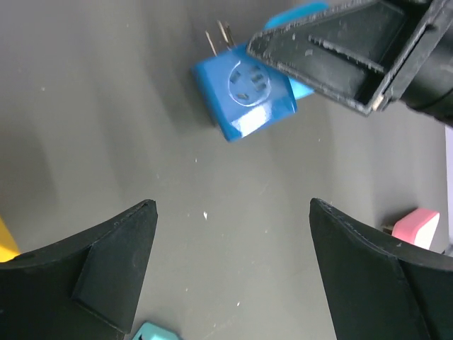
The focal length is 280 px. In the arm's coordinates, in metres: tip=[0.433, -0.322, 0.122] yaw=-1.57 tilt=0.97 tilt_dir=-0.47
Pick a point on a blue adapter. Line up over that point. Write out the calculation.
Blue adapter: at (244, 93)
Going straight down, the gripper lands at: (166, 189)
Offset right in the picture ≈ 0.030 m
Offset up in the picture ≈ 0.070 m
Picture right, in the arm's axes = (cos(yaw), sin(yaw)) = (cos(-1.57), sin(-1.57)) = (0.001, -1.000)
Picture up, in the arm's axes = (-sin(yaw), cos(yaw)) = (1.000, 0.001)
Move = offset right × picture right + offset up × picture up = 0.030 × (0.001, -1.000) + 0.070 × (1.000, 0.001) = (0.070, -0.030) m
New position = tip + move = (0.433, -0.322) + (0.070, -0.030) = (0.503, -0.352) m
Length of the move = √(0.070² + (-0.030)²) = 0.076 m
Lined up to begin with (within 0.02 m)? 0.076 ≥ 0.02, so no
